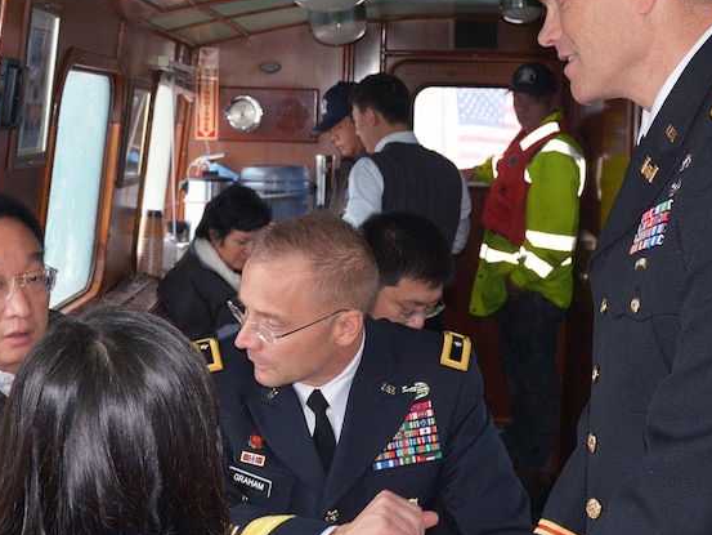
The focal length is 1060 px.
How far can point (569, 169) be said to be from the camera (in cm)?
498

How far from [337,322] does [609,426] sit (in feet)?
2.82

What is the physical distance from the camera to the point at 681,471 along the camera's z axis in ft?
3.91

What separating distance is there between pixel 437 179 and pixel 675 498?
3.44 meters

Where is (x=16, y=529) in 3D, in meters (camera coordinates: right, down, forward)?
(-0.35, 0.27, 1.10)

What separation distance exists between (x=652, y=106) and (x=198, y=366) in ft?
2.44

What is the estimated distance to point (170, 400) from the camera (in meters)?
1.10

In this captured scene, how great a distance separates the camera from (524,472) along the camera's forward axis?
17.4 feet

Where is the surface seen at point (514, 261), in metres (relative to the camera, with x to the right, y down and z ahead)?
(0.79, -0.03, 5.25)

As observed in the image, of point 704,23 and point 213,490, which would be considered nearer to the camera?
point 213,490

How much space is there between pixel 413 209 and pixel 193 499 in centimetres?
343

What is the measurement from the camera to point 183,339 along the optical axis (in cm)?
120

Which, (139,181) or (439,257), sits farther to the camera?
(139,181)

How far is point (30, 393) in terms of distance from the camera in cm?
111

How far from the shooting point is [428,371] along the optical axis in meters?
2.33

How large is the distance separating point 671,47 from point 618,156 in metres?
3.57

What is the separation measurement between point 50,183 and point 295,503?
87.3 inches

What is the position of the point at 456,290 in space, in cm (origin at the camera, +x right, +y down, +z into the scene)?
(59, 14, 624)

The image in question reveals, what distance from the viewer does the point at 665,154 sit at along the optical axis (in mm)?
1413

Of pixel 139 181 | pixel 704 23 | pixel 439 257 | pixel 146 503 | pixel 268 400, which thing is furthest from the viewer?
pixel 139 181

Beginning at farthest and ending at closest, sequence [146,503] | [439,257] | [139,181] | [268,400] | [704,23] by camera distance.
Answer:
[139,181] > [439,257] > [268,400] > [704,23] > [146,503]

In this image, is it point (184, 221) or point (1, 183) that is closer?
point (1, 183)

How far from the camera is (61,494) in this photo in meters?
1.08
